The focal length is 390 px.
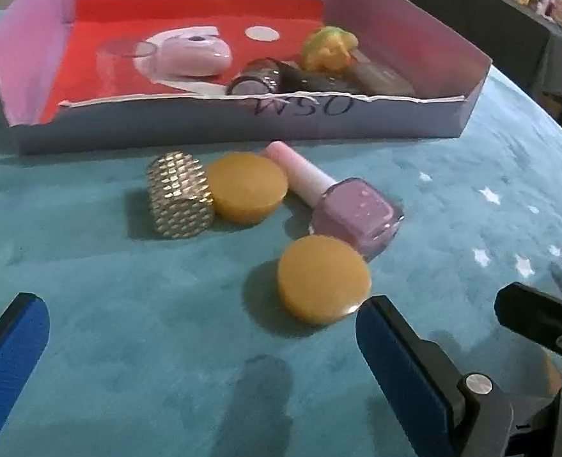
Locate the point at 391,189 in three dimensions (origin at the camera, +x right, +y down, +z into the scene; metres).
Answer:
(0.065, -0.021, 0.223)

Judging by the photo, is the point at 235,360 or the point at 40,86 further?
the point at 40,86

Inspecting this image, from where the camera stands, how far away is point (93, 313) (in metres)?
0.13

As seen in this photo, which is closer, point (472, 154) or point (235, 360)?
point (235, 360)

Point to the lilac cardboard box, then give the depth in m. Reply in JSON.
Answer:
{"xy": [236, 120], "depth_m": 0.197}

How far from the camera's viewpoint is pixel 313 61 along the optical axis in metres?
0.28

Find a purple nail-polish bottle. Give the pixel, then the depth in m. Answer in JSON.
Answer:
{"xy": [354, 216], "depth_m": 0.173}

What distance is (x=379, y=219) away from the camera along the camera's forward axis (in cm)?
17.6

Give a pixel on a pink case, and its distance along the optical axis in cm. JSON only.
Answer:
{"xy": [192, 60], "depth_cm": 24.6}

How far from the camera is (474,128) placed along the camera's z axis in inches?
12.04

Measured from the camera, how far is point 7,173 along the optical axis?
0.17 metres

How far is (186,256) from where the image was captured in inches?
6.35

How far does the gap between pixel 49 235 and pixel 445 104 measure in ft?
0.80

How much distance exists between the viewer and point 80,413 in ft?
0.35

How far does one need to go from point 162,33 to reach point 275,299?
27.0cm

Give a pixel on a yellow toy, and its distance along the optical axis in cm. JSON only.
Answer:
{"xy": [328, 49], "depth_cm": 27.4}

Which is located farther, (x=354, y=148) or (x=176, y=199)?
(x=354, y=148)

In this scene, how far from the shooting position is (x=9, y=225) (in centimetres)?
14.7

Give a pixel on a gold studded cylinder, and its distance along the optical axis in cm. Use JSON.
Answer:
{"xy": [179, 196], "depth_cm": 15.5}

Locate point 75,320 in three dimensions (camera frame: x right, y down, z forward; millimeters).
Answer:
(-74, 36, 129)

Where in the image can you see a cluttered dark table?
[523,24]

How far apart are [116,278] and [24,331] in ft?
0.20

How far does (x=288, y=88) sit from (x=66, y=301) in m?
0.20
